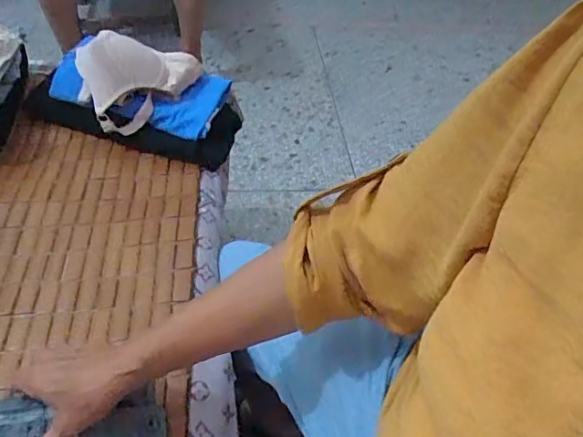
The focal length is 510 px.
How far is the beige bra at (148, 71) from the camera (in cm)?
76.6
